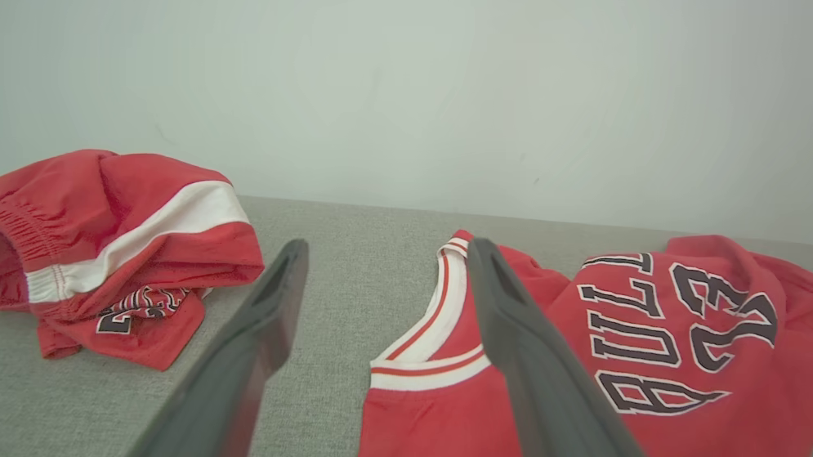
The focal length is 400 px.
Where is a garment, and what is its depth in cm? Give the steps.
Pixel: (97, 238)
Edges: (92, 349), (113, 154)
Apparent size = √((113 − 92)² + (349 − 154)²) = 196 px
Real size ≈ 12.1 cm
Distance from the camera = focal length × real size / apparent size = 400 × 12.1 / 196 = 24.7 cm
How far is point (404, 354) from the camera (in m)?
0.240
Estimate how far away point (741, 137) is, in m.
0.606
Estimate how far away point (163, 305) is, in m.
0.251
